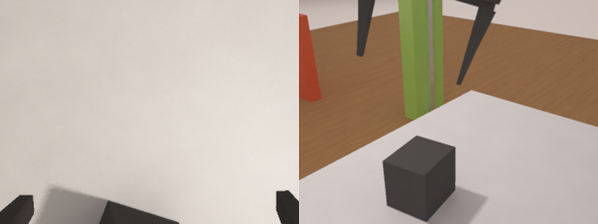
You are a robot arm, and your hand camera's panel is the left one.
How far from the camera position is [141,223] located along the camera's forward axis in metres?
0.387

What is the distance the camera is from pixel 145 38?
0.404 m

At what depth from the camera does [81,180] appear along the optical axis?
1.348ft

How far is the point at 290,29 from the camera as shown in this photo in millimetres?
429

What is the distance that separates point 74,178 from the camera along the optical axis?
16.13 inches

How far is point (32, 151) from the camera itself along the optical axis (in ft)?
1.312
